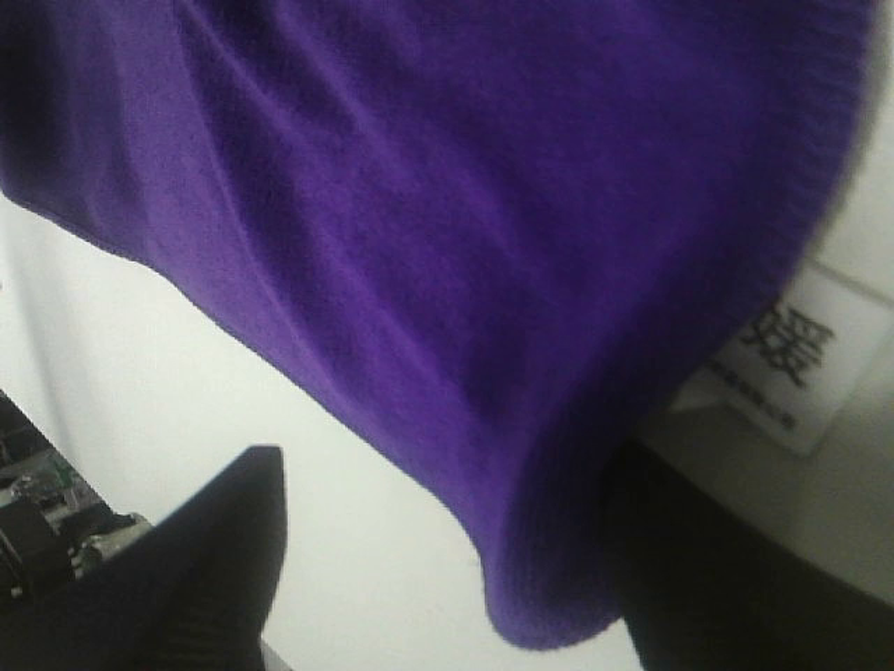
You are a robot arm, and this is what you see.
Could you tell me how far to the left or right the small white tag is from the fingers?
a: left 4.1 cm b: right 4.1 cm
b: right 4.1 cm

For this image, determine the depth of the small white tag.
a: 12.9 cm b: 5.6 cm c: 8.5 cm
c: 8.5 cm

